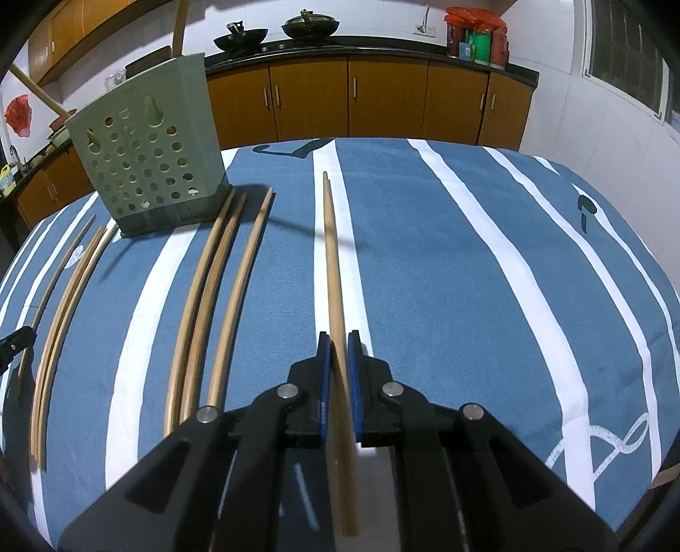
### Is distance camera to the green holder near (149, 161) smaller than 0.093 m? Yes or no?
No

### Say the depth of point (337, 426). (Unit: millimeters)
The camera is 105 mm from point (337, 426).

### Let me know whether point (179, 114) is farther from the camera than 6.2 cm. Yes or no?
Yes

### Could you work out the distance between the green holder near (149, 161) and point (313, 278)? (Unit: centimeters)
It's about 16.7 cm.

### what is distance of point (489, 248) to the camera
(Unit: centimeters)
I'd say 18.3 cm.

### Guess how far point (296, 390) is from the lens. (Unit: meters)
I'd say 0.078 m.

